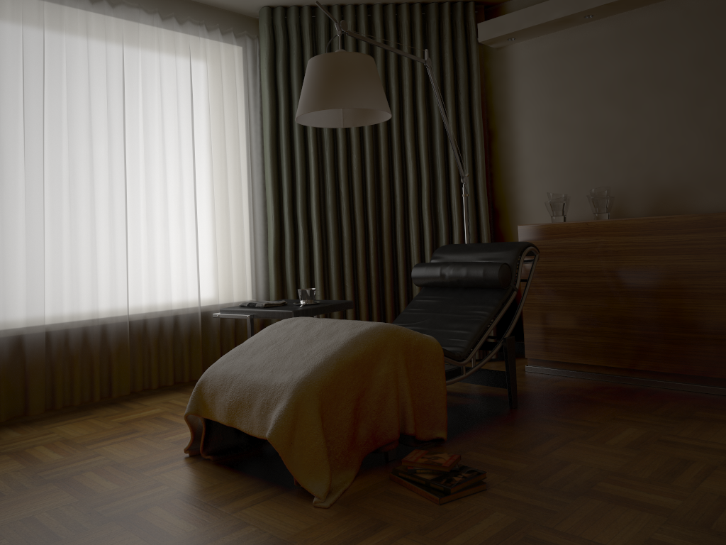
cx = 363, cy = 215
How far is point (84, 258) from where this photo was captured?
3441 mm

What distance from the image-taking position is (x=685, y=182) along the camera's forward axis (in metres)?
3.60

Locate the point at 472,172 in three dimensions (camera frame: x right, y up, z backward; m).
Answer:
(0.75, 0.30, -4.30)

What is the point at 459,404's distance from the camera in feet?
10.3

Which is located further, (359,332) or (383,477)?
(359,332)

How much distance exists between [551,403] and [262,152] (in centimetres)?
247

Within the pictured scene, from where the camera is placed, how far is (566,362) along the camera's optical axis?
3.66 metres

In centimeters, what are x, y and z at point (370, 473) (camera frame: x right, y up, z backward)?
(3, -93, -225)

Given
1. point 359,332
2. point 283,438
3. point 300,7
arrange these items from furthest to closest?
point 300,7
point 359,332
point 283,438

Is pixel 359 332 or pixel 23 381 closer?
pixel 359 332

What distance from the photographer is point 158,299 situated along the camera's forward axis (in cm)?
373

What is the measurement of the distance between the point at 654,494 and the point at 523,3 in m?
3.33

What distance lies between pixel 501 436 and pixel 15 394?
239 cm

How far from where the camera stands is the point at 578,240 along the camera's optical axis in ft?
11.8

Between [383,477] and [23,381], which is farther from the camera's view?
[23,381]

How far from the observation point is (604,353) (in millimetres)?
3480

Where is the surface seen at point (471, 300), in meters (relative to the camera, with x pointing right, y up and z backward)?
(0.55, -0.43, -3.18)

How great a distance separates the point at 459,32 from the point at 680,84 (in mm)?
1468

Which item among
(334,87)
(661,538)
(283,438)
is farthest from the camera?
(334,87)

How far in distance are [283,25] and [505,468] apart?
3189 millimetres

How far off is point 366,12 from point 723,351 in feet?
9.76

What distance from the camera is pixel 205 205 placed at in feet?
13.2

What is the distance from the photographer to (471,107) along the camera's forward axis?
4352mm
